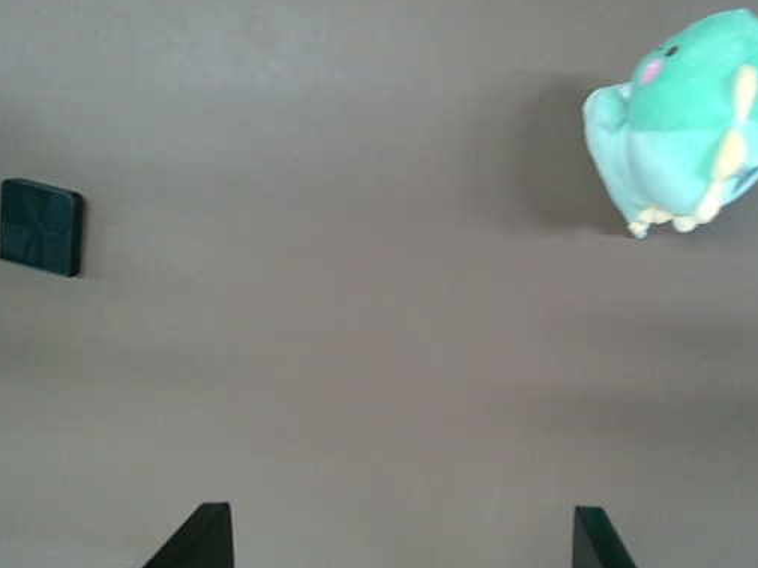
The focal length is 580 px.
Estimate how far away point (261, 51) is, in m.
0.527
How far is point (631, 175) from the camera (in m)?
0.438
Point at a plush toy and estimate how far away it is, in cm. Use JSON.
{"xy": [680, 137], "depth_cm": 36.7}
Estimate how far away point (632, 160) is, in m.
0.420
